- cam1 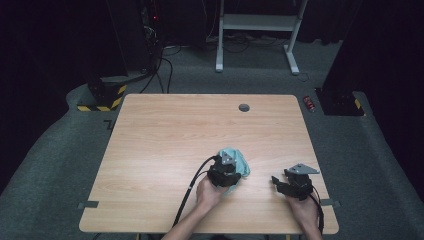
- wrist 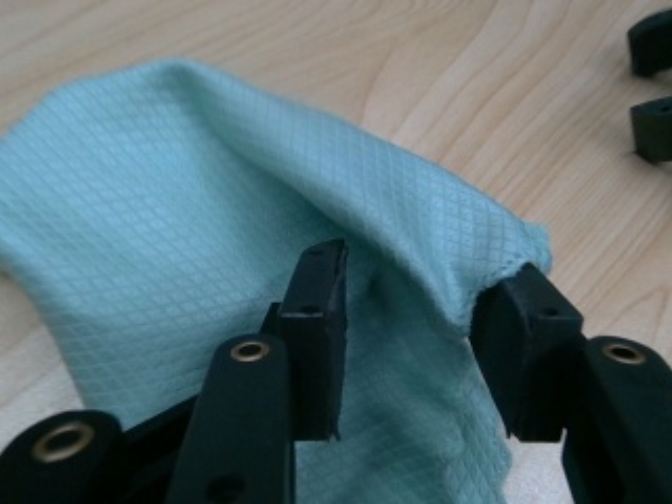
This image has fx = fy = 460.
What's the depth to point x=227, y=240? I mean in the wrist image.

About 0.106 m

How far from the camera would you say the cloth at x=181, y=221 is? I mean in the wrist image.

About 0.102 m

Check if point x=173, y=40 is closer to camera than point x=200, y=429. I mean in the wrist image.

No

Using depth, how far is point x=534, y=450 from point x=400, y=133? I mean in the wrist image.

About 0.110 m

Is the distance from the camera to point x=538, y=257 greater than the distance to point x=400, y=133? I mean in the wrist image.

No

